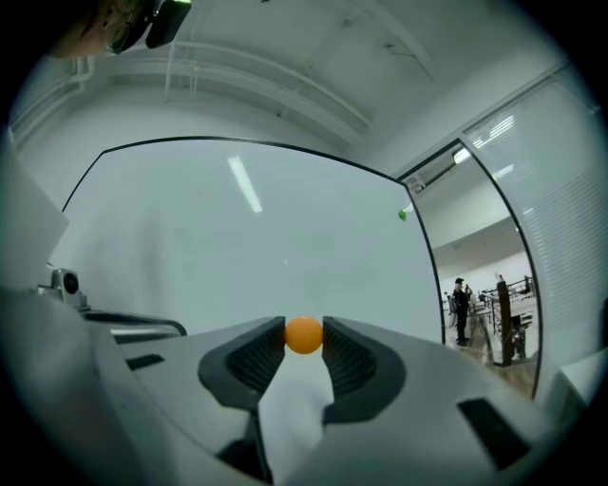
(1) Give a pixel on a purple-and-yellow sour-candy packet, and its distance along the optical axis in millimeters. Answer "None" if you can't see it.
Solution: None
(2) the depth at the spot at pixel [289, 155]? Use millimeters.
Solution: 334mm
(3) depth from camera for the whiteboard near [238, 248]
Use millimeters. Answer "None" if you can't see it.
Solution: 215mm
